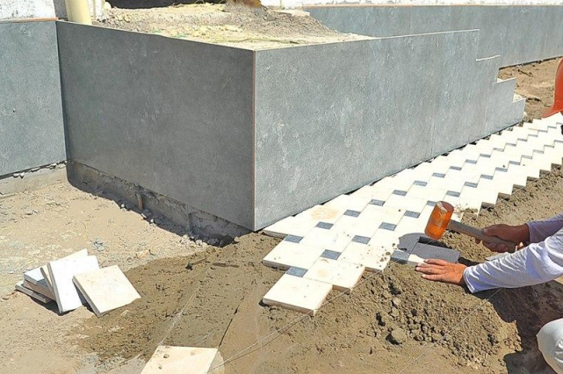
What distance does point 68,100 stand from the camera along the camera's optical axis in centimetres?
540

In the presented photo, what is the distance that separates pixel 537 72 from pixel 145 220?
908 cm

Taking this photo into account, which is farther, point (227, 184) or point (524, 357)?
point (227, 184)

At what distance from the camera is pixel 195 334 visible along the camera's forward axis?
3273 mm

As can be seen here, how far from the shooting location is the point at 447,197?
4941 mm

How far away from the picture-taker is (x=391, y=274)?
11.8 feet

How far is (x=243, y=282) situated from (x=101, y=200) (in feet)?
7.30

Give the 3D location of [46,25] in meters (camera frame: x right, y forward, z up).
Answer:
(-1.95, 5.14, 1.34)

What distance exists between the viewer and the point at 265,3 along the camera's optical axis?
5.97m

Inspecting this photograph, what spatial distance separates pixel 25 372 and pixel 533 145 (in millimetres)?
5875

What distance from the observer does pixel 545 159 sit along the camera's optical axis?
20.7ft

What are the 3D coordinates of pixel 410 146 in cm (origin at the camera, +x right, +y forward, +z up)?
(128, 564, 40)

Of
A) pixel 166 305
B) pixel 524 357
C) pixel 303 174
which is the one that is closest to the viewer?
pixel 524 357

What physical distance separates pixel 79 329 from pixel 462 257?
252cm

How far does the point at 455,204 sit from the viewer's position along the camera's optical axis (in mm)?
4825

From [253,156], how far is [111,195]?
6.54ft

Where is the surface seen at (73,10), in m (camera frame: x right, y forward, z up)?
(-1.72, 5.11, 1.46)

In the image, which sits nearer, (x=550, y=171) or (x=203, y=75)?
(x=203, y=75)

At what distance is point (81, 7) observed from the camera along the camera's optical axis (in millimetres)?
5112

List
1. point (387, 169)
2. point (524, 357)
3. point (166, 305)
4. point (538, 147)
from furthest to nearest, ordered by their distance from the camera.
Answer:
point (538, 147) > point (387, 169) > point (166, 305) > point (524, 357)

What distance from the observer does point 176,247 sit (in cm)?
472

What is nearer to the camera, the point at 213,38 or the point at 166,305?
the point at 166,305

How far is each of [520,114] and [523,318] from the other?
16.8 feet
